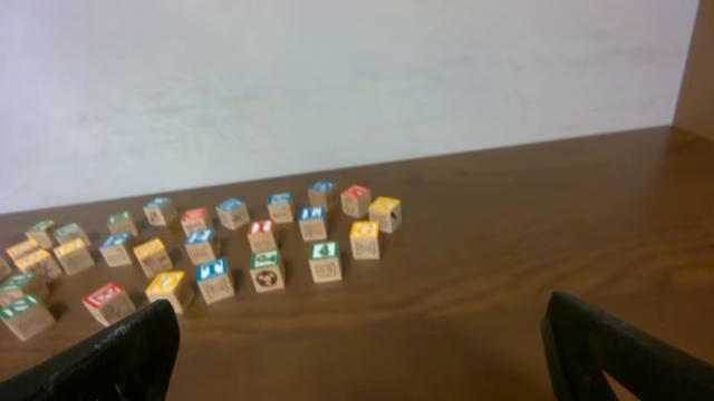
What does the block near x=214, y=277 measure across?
3.3 centimetres
